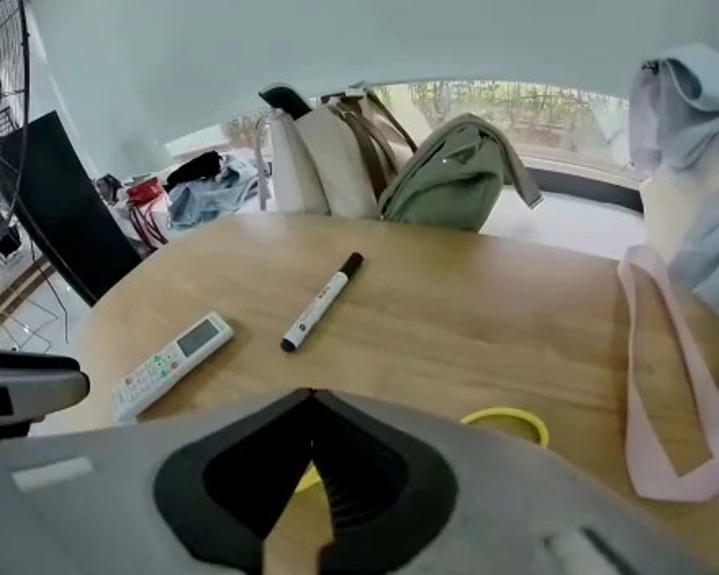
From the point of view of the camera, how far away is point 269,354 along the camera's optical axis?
0.231 metres

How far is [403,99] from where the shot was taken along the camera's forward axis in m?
0.654

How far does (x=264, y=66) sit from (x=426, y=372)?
74.1 centimetres

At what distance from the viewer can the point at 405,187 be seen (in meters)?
0.332

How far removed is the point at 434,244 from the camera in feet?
1.050

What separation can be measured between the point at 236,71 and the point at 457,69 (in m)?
0.566

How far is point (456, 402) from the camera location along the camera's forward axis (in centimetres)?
18.5

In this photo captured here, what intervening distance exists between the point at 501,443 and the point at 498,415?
129 mm

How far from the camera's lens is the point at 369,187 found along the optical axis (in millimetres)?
386

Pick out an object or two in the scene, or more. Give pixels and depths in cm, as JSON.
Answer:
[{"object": "marker", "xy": [321, 300], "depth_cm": 25.4}]

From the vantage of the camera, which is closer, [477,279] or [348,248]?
[477,279]

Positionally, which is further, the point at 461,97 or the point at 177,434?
the point at 461,97

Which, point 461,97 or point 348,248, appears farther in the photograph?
point 461,97

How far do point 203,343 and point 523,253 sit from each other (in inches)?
15.07

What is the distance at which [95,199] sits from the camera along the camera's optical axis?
2.654ft

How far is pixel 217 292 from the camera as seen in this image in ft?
0.996

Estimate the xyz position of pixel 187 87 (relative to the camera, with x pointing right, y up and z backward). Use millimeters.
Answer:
(-541, 659, -531)

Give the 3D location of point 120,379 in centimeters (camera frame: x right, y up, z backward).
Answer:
(-28.7, -12.3, -21.0)
